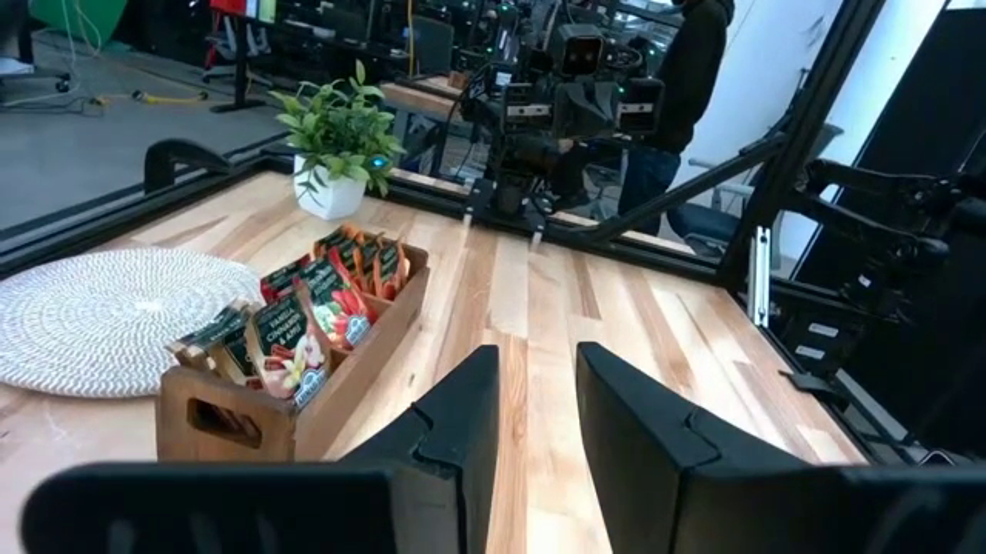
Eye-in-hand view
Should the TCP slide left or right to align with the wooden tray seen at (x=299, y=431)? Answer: left
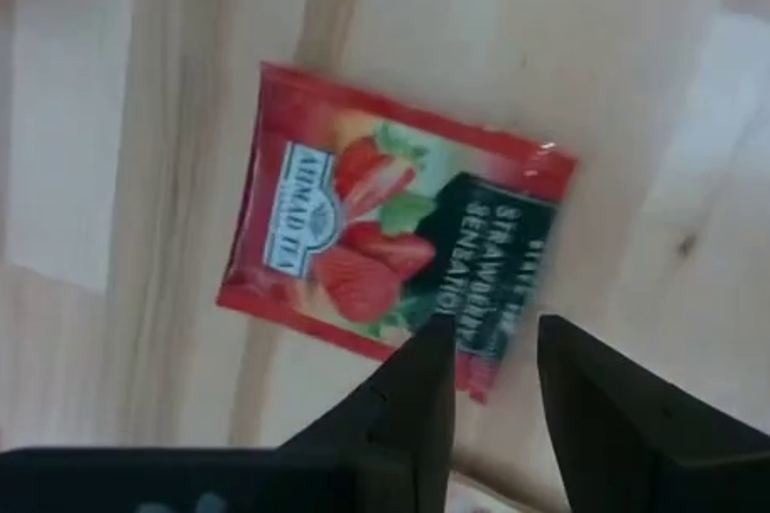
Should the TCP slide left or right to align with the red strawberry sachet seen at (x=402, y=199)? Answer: left
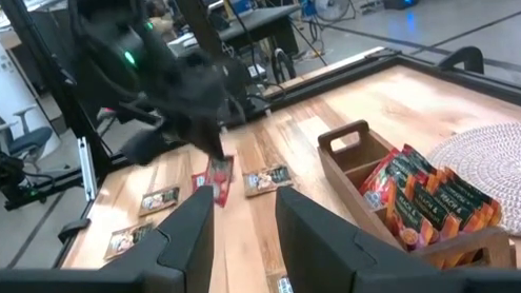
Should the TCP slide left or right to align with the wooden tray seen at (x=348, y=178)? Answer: right
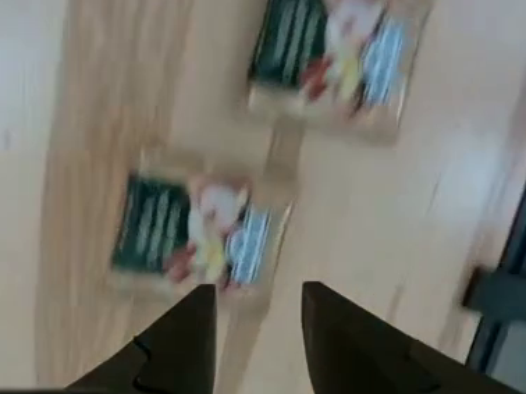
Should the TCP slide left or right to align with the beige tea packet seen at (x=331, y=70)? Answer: right
